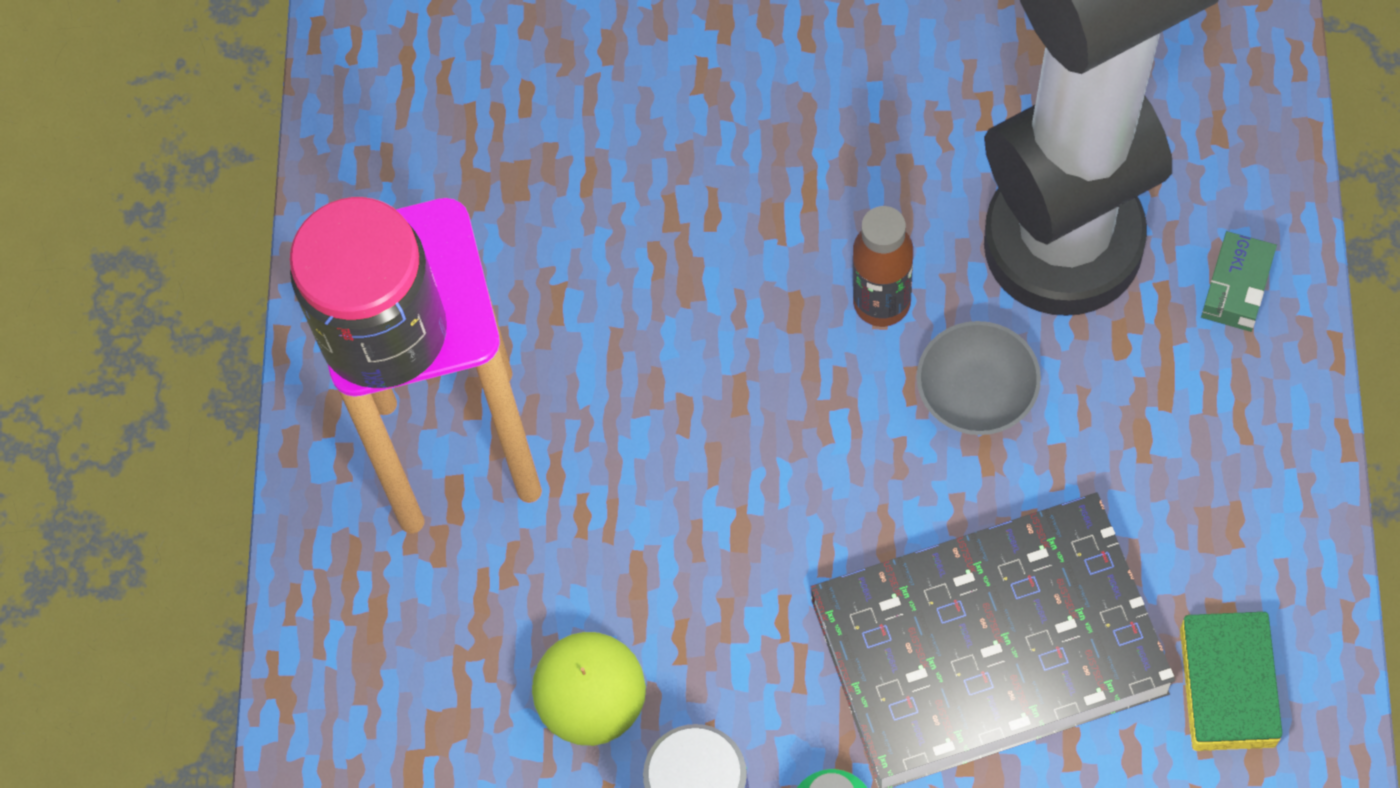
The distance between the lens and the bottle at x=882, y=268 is 188 cm.
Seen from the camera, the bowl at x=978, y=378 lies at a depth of 194 cm.
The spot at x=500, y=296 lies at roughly 199 cm from the camera.
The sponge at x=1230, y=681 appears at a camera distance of 182 cm.
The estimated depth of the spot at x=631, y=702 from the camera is 181 cm.
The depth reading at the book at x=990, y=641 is 183 cm.
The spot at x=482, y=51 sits 207 cm from the camera.
